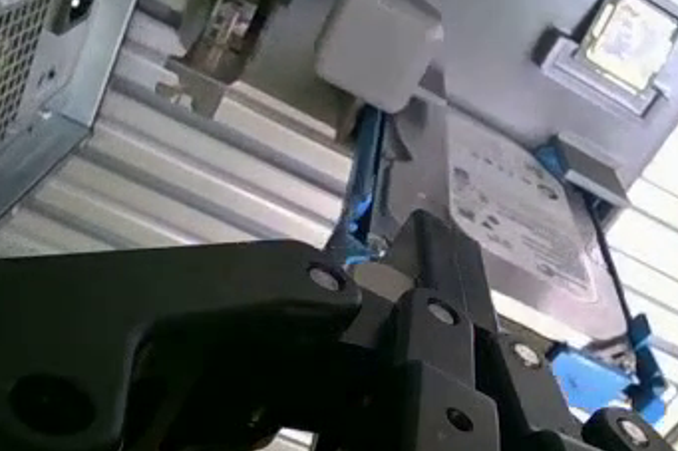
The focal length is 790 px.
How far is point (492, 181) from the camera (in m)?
0.306
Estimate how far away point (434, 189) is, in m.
0.273
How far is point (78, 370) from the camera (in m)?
0.073
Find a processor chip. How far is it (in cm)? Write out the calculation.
Pixel: (629, 42)
Endpoints: (610, 79), (649, 2)
Apparent span = √((649 − 610)² + (79 − 2)²) = 86 px
Actual span ≈ 3.4 cm
Depth = focal length × actual span ÷ apparent span = 790 × 3.4 ÷ 86 = 31.2 cm
